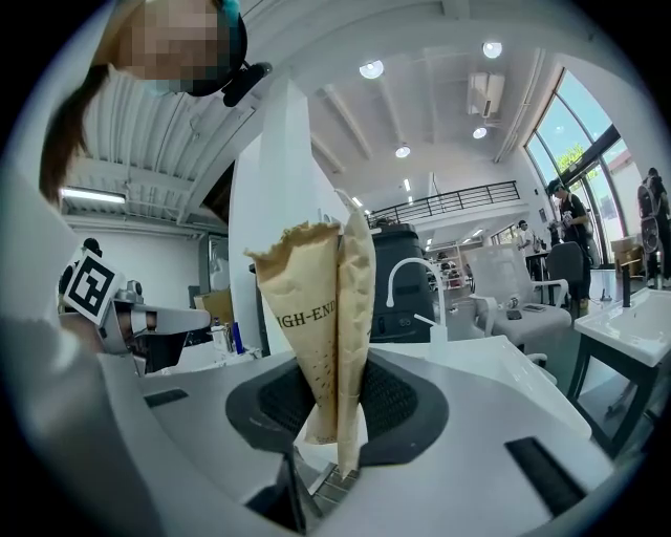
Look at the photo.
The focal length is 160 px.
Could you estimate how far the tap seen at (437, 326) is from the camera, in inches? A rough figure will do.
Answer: 18 inches or so.
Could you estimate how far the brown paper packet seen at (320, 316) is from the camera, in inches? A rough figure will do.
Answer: Its depth is about 3 inches.
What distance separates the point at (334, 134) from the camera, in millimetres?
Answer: Maybe 4011 millimetres.
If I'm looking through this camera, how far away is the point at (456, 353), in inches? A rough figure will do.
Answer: 17 inches or so.
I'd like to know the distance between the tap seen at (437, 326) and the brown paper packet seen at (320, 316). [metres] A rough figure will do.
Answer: It comes to 0.54 metres.
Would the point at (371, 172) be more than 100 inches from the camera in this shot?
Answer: Yes.
